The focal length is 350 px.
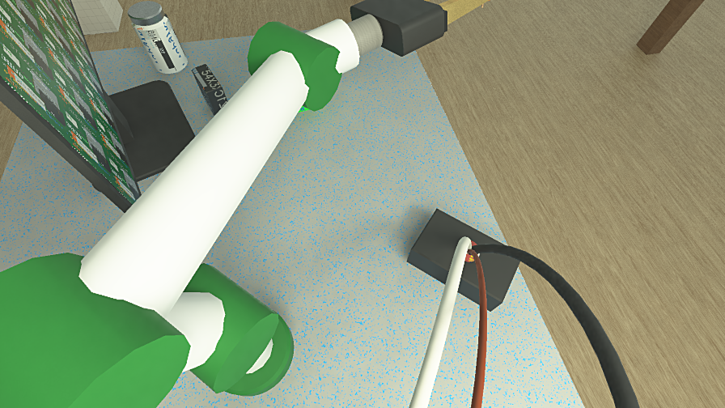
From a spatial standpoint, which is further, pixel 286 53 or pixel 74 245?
pixel 74 245

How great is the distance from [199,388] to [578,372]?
116.4cm

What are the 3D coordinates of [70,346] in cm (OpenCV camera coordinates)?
(-13.1, 6.4, 15.6)

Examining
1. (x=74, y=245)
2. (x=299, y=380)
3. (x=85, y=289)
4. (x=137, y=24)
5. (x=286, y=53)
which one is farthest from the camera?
(x=137, y=24)

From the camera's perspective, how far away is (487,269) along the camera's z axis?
0.453 metres

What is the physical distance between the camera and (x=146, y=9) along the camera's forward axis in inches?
24.16

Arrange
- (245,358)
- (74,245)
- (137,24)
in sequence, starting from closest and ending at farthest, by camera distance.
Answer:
1. (245,358)
2. (74,245)
3. (137,24)

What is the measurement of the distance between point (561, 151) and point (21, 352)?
71.04 inches

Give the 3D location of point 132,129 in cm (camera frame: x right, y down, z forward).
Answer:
(-40.1, -12.9, 60.8)

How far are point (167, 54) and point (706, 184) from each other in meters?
2.057

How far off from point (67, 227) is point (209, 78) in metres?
0.312

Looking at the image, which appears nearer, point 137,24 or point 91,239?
point 91,239

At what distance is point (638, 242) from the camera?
1356mm

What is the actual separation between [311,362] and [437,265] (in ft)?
0.656

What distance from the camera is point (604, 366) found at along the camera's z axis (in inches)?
8.50

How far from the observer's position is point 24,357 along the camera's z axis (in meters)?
0.153

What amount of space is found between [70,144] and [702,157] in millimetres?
2223

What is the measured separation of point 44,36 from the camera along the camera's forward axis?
360 mm

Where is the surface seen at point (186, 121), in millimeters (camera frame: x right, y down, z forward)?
(-314, -148, 623)

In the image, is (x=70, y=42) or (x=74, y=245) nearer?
(x=70, y=42)

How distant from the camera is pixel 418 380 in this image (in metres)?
0.251

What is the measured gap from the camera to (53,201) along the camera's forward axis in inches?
21.27

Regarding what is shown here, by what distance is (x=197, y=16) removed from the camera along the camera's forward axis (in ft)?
6.701
